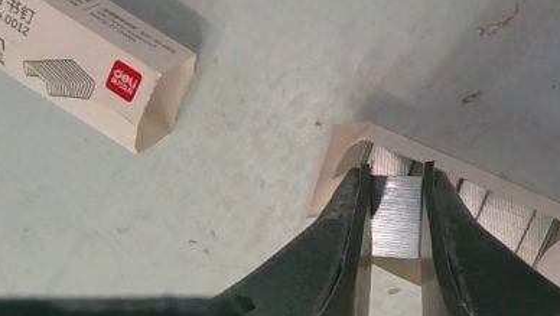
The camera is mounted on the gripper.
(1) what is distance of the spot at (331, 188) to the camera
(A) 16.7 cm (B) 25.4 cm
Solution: A
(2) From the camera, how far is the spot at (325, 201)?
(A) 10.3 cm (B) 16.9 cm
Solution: B
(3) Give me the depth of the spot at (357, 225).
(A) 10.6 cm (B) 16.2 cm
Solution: A
